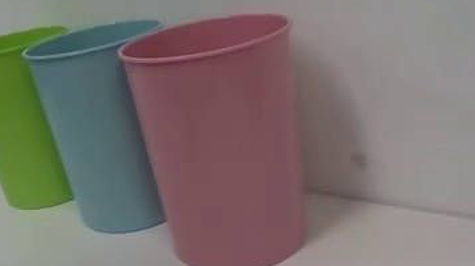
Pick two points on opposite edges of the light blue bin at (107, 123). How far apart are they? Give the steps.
Real span ≈ 26.1 cm
Opposite edges: (92, 27), (95, 231)
Span in the image = √((95 - 92)² + (231 - 27)²) = 204 px
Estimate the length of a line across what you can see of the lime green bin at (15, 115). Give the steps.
Real span ≈ 25.4 cm
Opposite edges: (6, 36), (14, 206)
Span in the image = √((14 - 6)² + (206 - 36)²) = 170 px
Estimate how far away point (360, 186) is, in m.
0.600
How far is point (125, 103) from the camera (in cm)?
56.5
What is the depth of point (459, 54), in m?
0.474
